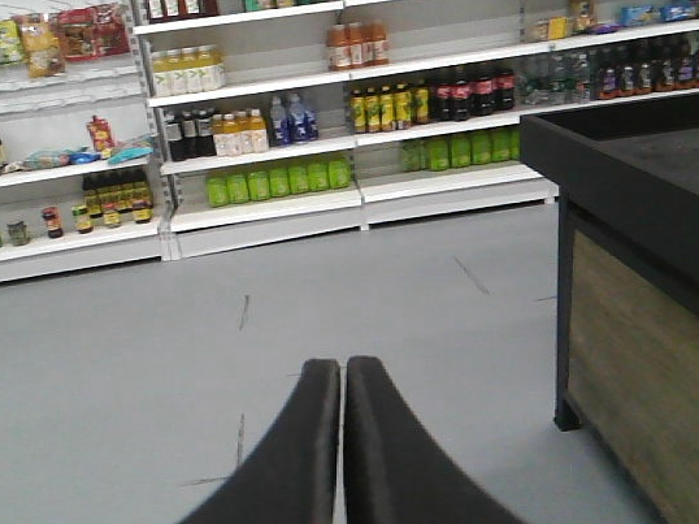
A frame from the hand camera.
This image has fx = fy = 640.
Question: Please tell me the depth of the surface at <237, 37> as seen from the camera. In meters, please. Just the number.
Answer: 3.00

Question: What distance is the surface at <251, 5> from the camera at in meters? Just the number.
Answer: 2.76

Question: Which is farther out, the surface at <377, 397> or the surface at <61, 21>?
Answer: surface at <61, 21>

